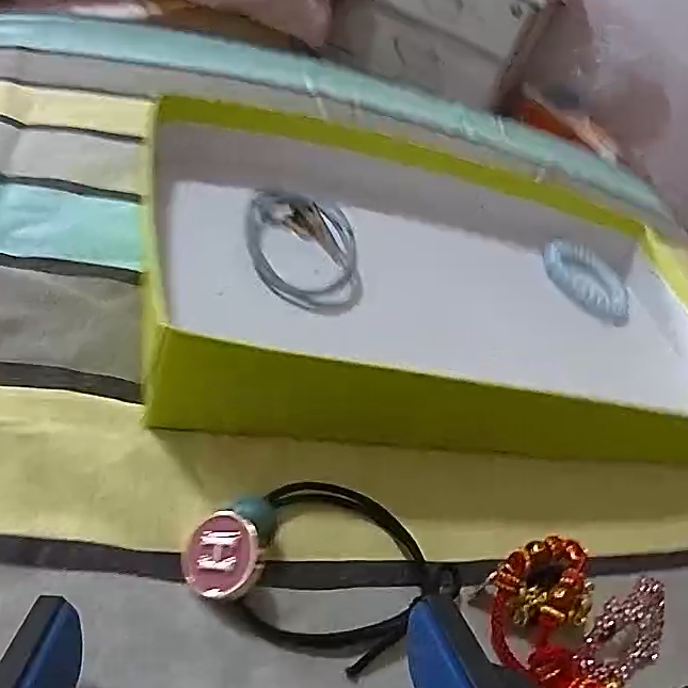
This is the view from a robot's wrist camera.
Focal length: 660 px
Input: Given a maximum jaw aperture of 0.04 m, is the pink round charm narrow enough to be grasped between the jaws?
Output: Yes.
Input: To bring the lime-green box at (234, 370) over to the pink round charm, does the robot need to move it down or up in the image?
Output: Down.
